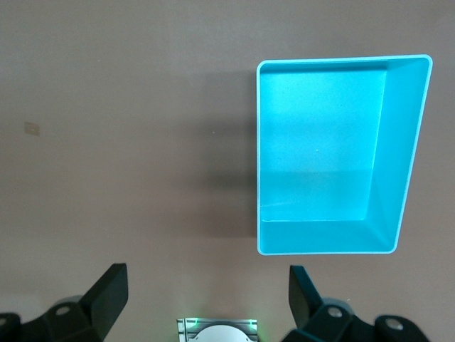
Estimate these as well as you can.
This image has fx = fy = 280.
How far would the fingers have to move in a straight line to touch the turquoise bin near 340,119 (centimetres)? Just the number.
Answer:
42.7
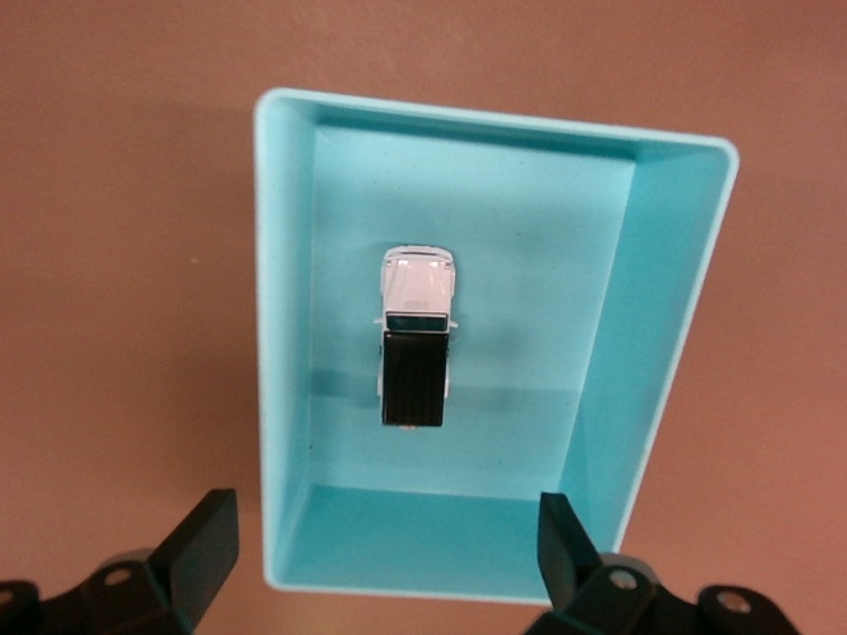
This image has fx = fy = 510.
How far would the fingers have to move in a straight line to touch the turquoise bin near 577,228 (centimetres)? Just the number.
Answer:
26.6
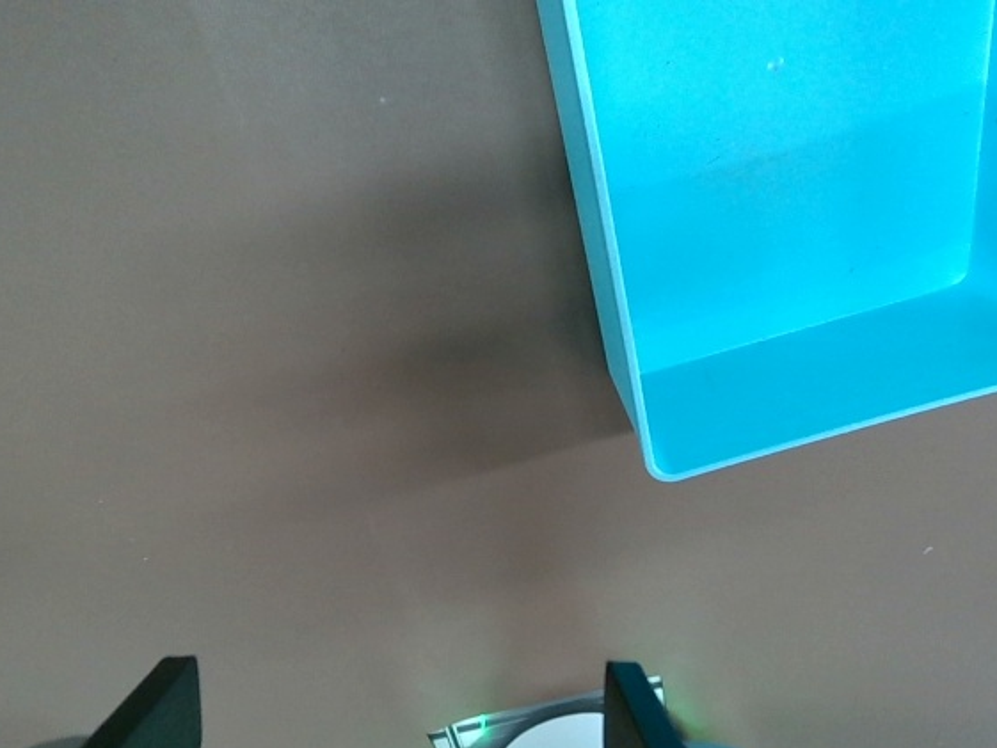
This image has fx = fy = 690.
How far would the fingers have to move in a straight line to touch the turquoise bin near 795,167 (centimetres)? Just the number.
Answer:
35.0
